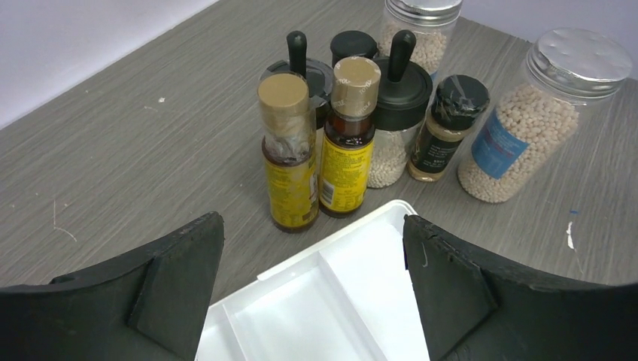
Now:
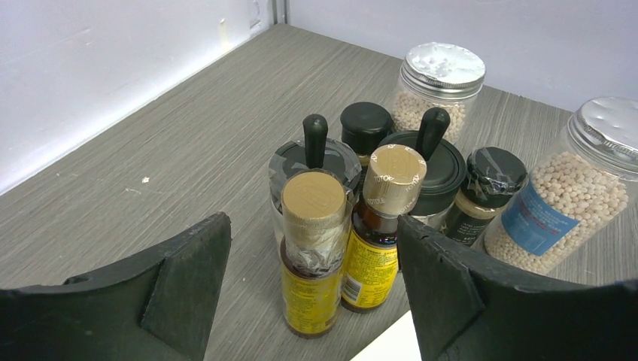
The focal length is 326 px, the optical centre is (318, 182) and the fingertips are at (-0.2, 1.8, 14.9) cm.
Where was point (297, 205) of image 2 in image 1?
[268, 96]
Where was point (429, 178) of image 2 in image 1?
[397, 96]
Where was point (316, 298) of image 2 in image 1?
[290, 188]
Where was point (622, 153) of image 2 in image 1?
[562, 76]
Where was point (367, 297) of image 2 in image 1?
[340, 200]
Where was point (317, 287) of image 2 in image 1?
[290, 175]
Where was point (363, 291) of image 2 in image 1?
[336, 194]
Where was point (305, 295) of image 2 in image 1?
[280, 183]
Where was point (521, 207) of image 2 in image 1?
[486, 133]
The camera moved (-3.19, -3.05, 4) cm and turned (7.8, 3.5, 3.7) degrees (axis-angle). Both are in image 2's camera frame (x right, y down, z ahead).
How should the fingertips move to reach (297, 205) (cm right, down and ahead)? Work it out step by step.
Match in image 1: (268, 96)
Lens distortion: small
With the camera's turn undone = (268, 96) rotated by (-7.8, -3.5, -3.7) degrees = (245, 145)
Disparity in y = 145 - 205 = -60 px
Pixels from centre = 145 - 182 = -37 px
Depth = (focal length · move down - pixels from centre · move ahead) / disparity = (326 · (-3.05) - (-37) · 4) / (-60) = (-994.3 - (-148)) / (-60) = -846.3 / (-60) = 14.1 cm
Right of the camera = (x - centre x) · depth / focal length = (297 - 318) · 14.1 / 326 = -0.9 cm
Down from the camera = (y - centre y) · depth / focal length = (205 - 182) · 14.1 / 326 = 1.0 cm
From the fingertips = (right, down, depth) - fingertips = (-0.9, 1.0, 14.1) - (-0.2, 1.8, 14.9) = (-0.7, -0.8, -0.8) cm
Between the fingers? maybe
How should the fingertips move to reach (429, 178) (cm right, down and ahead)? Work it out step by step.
Match in image 1: (397, 96)
Lens distortion: small
With the camera's turn undone = (397, 96) rotated by (-7.8, -3.5, -3.7) degrees = (370, 139)
Disparity in x = 370 - 429 = -59 px
Pixels from centre = 370 - 318 = 52 px
Depth = (focal length · move right - pixels from centre · move ahead) / disparity = (326 · (-3.19) - 52 · 4) / (-59) = (-1039.94 - 208) / (-59) = -1247.94 / (-59) = 21.2 cm
Right of the camera = (x - centre x) · depth / focal length = (429 - 318) · 21.2 / 326 = 7.2 cm
Down from the camera = (y - centre y) · depth / focal length = (178 - 182) · 21.2 / 326 = -0.3 cm
From the fingertips = (right, down, depth) - fingertips = (7.2, -0.3, 21.2) - (-0.2, 1.8, 14.9) = (7.4, -2.1, 6.3) cm
Between the fingers? no
